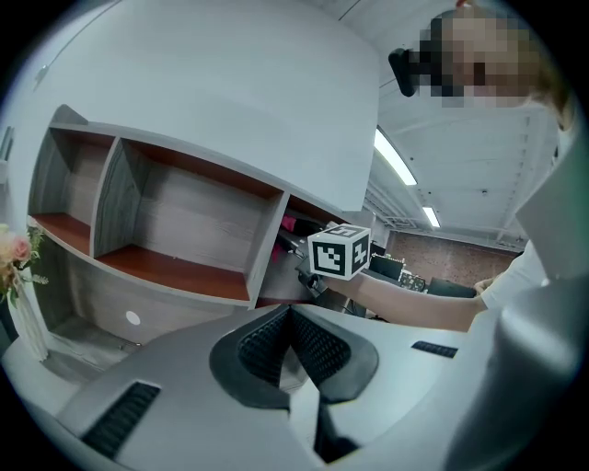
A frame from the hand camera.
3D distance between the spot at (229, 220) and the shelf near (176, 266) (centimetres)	15.9
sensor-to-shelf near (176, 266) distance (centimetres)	23.8
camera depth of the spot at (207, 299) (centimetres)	19.8
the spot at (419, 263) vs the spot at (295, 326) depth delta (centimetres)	361.0
